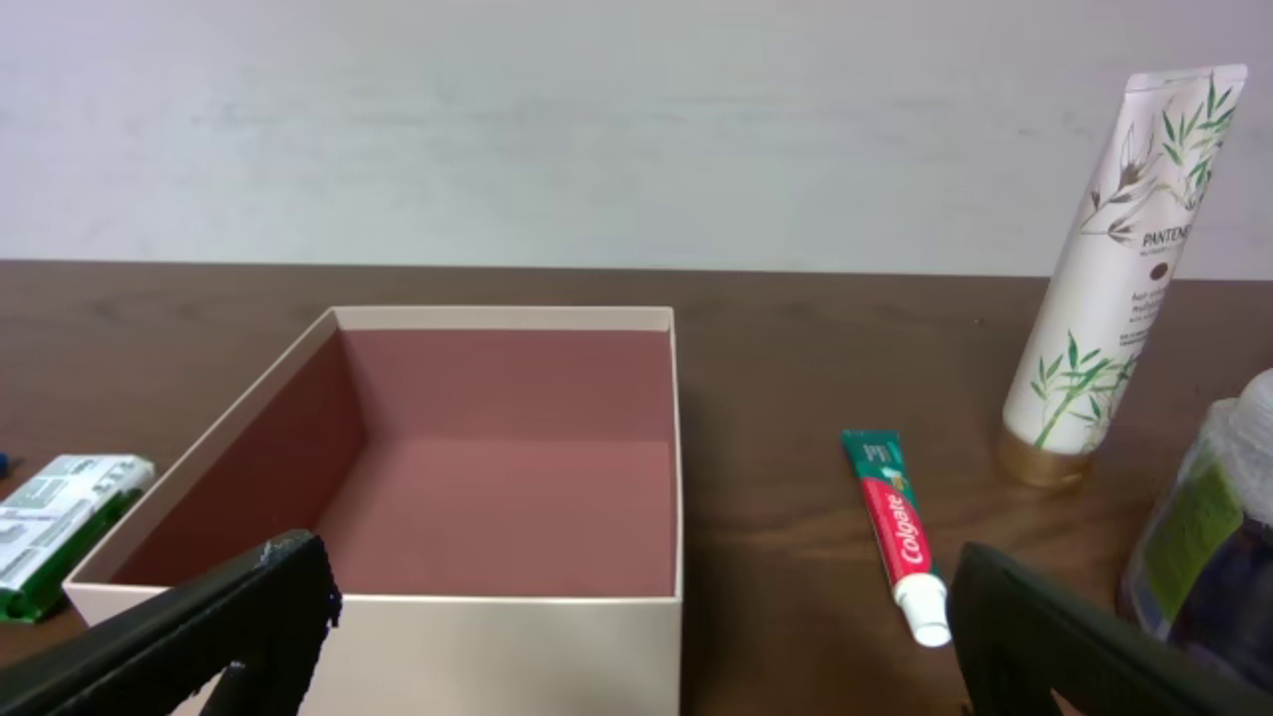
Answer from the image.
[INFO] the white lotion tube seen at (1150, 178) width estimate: 4.9 centimeters
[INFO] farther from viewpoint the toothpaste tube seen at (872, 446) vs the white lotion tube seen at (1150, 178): the toothpaste tube
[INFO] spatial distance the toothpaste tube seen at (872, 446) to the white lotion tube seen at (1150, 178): 18.2 centimeters
